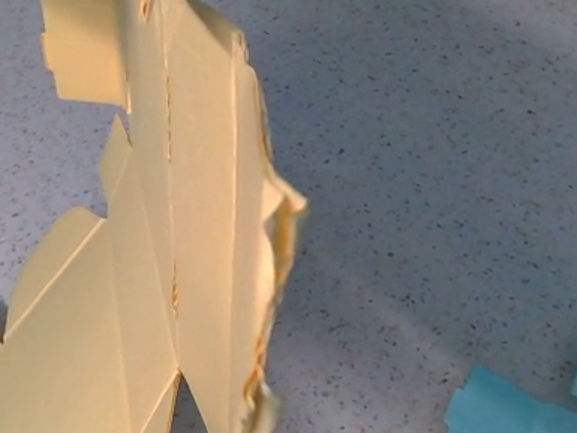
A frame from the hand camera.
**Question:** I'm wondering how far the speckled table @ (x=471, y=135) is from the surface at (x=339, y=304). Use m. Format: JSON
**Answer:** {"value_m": 0.143}

